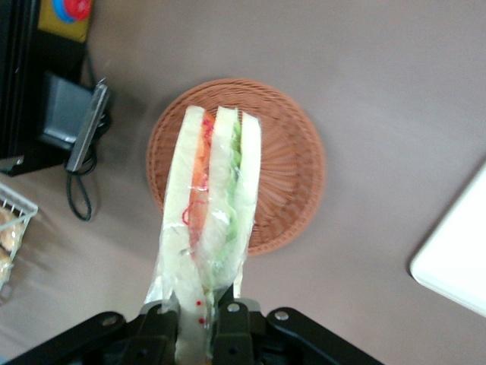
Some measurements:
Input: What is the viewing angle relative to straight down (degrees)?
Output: 17
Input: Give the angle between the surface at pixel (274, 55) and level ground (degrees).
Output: 0
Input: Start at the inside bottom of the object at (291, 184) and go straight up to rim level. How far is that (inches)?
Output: 1.8
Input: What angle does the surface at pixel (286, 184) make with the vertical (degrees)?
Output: 83
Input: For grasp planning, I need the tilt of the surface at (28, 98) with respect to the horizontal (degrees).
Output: 82
